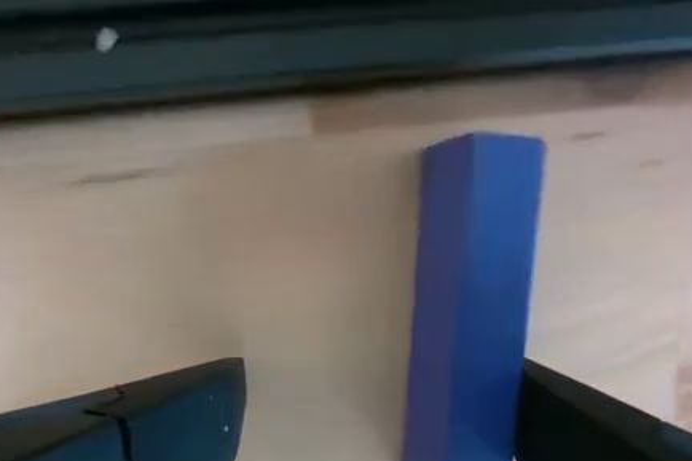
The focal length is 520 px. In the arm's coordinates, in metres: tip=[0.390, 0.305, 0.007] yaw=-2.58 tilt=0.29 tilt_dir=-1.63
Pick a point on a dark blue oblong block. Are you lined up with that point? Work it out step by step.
Dark blue oblong block: at (471, 326)
Spot straight below the gripper: (365, 374)
Error right in the picture ~ 0.014 m
Error up in the picture ~ 0.014 m
Picture right, in the arm's axes = (cos(yaw), sin(yaw)) = (cos(-2.58), sin(-2.58)) = (-0.846, -0.533)
Picture up, in the arm's axes = (-sin(yaw), cos(yaw)) = (0.533, -0.846)
Move = error right * picture right + error up * picture up = 0.014 * (-0.846, -0.533) + 0.014 * (0.533, -0.846) = (-0.004, -0.019) m
Target = tip + move = (0.390, 0.305) + (-0.004, -0.019) = (0.386, 0.286) m
Length of the move = sqrt((-0.004)**2 + (-0.019)**2) = 0.019 m
Lined up (within 0.02 m)? 0.019 < 0.02, so yes
